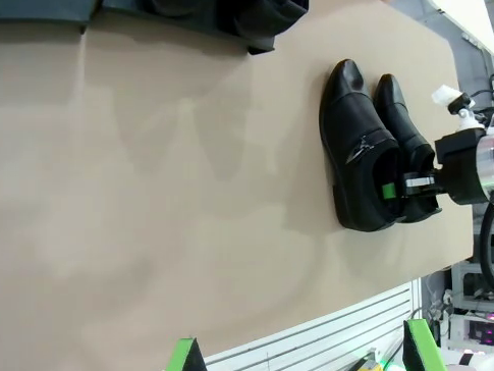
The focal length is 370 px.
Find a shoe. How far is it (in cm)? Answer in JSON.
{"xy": [365, 156], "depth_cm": 51.0}
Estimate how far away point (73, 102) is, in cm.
31.9
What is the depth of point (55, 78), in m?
0.30
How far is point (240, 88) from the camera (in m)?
0.46
